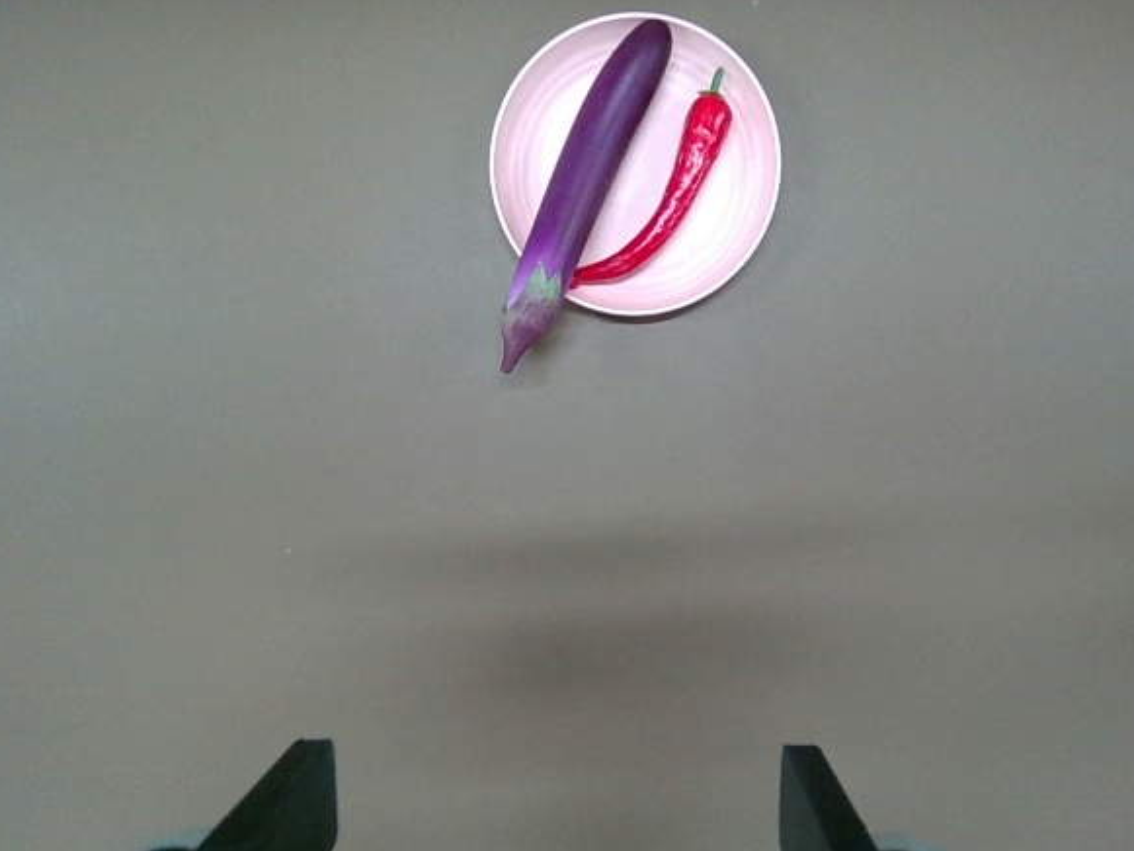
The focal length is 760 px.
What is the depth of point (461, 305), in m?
0.548
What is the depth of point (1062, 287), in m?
0.537
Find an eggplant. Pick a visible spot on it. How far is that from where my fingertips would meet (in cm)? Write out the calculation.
Where the fingertips would meet: pixel (561, 759), depth ~ 16.4 cm
Eggplant: pixel (613, 108), depth ~ 48.9 cm
Ahead = object depth - fingertip depth = 48.9 - 16.4 = 32.5 cm
Right of the fingertips ~ 1.3 cm
Down from the fingertips ~ -29.9 cm
Straight-line distance = sqrt(ahead**2 + right**2 + down**2) = sqrt(32.5**2 + 1.3**2 + (-29.9)**2) = 44.2 cm
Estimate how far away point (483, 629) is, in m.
0.578
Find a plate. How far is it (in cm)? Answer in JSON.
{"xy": [717, 239], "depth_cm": 53.2}
